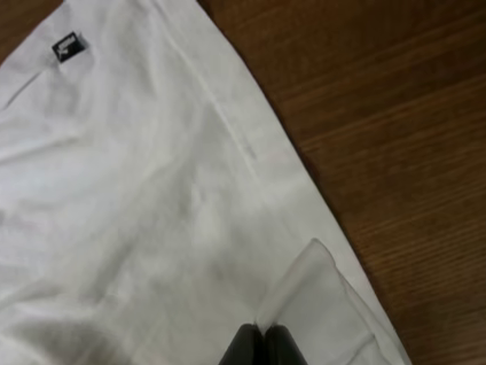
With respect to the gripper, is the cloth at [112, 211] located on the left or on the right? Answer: Left, judging by the image.
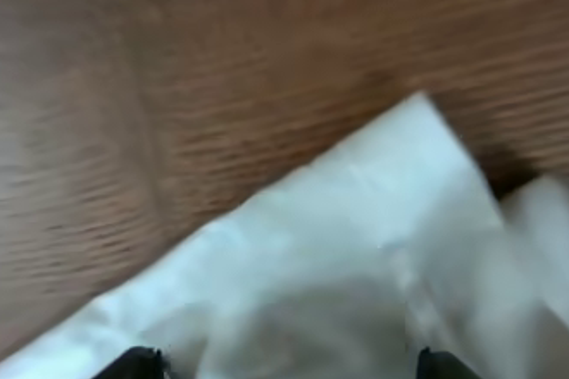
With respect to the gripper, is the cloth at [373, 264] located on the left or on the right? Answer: Right, judging by the image.
